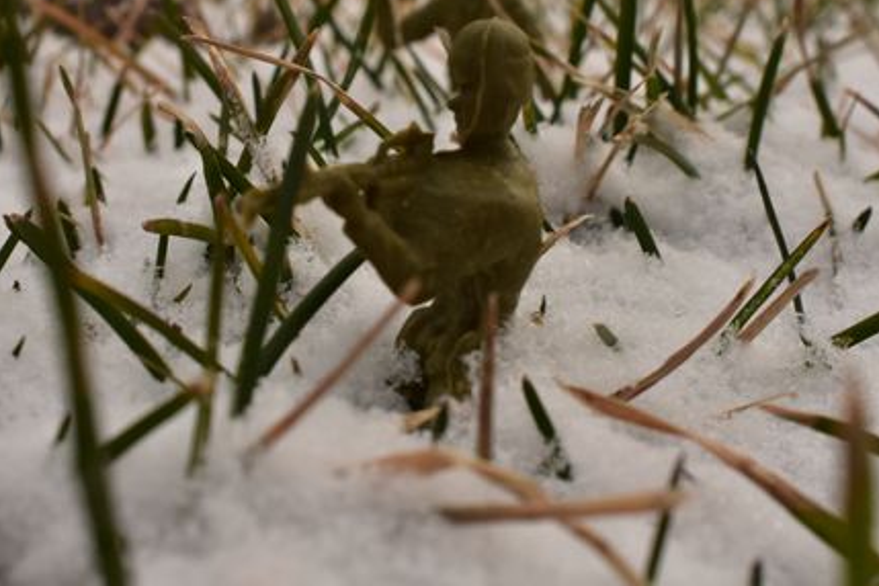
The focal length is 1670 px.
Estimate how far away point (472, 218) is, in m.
0.15
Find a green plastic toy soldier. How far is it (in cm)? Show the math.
Location: (447, 207)
Endpoints: (410, 404), (488, 19)
Size in the image = sqrt((488 - 410)**2 + (404 - 19)**2) = 393 px
Real size ~ 3.6 cm
Distance = focal length * real size / size in the image = 1670 * 3.6 / 393 = 15.3 cm
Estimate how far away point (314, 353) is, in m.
0.17
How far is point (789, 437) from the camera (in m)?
0.16
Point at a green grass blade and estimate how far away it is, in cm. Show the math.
Location: (271, 267)
Endpoints: (238, 414), (308, 111)
Size in the image = sqrt((308 - 238)**2 + (414 - 111)**2) = 311 px
Real size ~ 2.7 cm
Distance = focal length * real size / size in the image = 1670 * 2.7 / 311 = 14.5 cm
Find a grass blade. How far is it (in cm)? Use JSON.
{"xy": [742, 466], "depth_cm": 14.6}
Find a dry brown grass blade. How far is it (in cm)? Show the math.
Location: (564, 509)
Endpoints: (443, 515), (681, 500)
Size in the image = sqrt((681 - 443)**2 + (515 - 500)**2) = 238 px
Real size ~ 1.9 cm
Distance = focal length * real size / size in the image = 1670 * 1.9 / 238 = 13.3 cm
